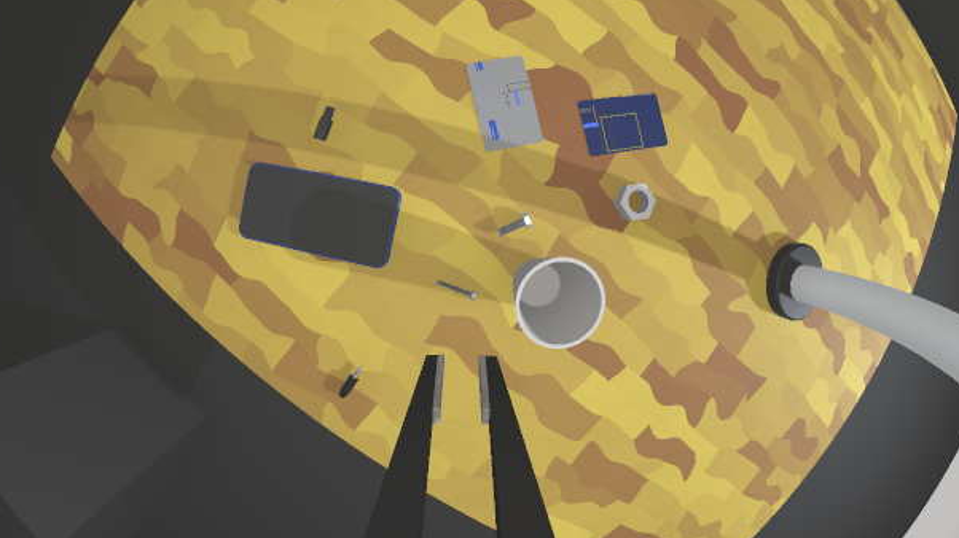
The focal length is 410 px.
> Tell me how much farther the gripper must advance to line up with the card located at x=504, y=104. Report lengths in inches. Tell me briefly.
It's 9.5 in.
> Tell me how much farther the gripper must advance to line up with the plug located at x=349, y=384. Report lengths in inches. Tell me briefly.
It's 6.9 in.
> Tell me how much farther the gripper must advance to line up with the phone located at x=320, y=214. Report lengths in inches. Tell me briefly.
It's 8.3 in.
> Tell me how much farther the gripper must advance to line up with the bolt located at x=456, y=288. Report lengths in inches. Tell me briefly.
It's 7.9 in.
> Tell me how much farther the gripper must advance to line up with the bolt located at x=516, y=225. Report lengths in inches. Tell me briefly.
It's 8.3 in.
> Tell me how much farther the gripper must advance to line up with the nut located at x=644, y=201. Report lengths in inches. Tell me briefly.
It's 8.6 in.
